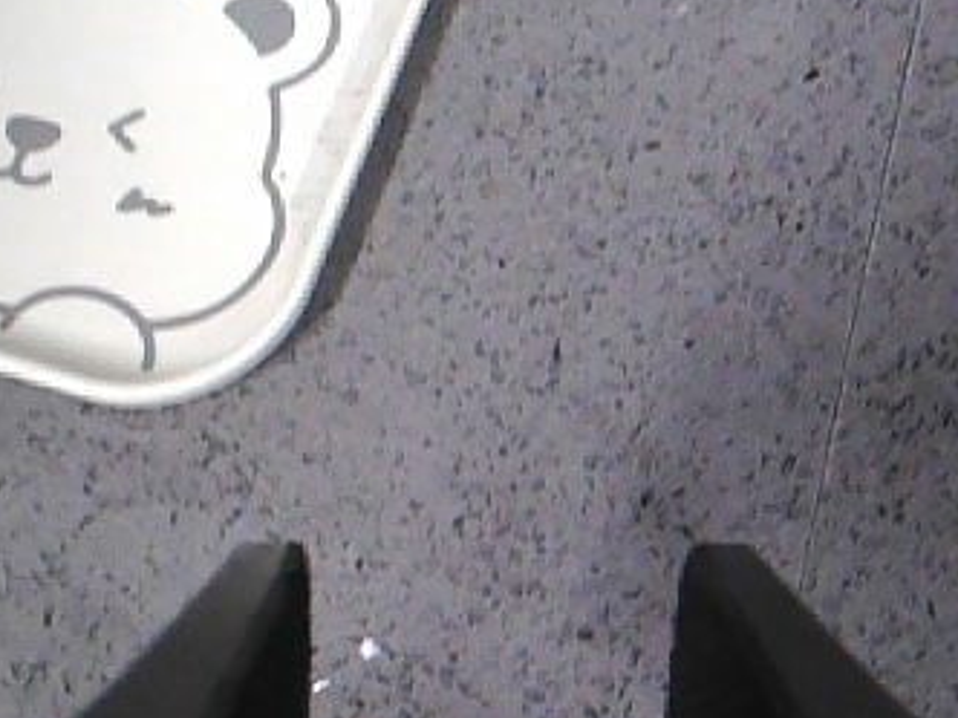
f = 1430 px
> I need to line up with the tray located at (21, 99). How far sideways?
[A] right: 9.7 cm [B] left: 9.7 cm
[B] left: 9.7 cm
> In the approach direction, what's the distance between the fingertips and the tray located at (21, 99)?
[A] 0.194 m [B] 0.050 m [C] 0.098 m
[A] 0.194 m
